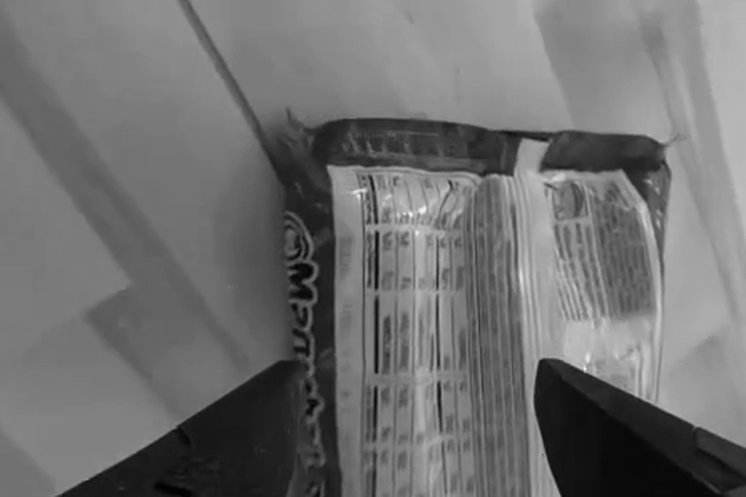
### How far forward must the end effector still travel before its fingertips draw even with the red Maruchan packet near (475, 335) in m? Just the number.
0.029

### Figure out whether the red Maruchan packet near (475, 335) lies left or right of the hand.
right

